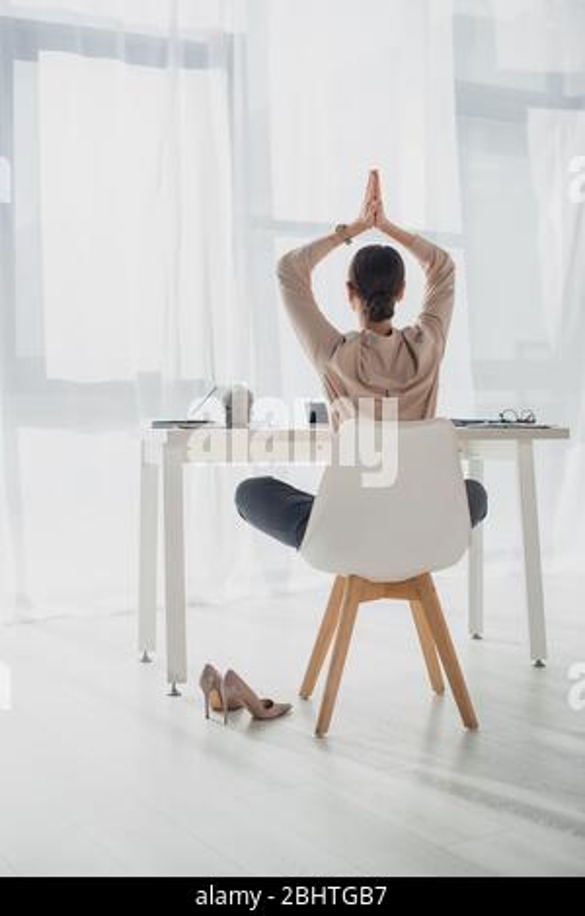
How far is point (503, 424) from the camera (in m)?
2.536
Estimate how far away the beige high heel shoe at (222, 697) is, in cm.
213.7
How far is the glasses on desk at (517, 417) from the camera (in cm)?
263.1
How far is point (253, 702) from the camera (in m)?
2.094
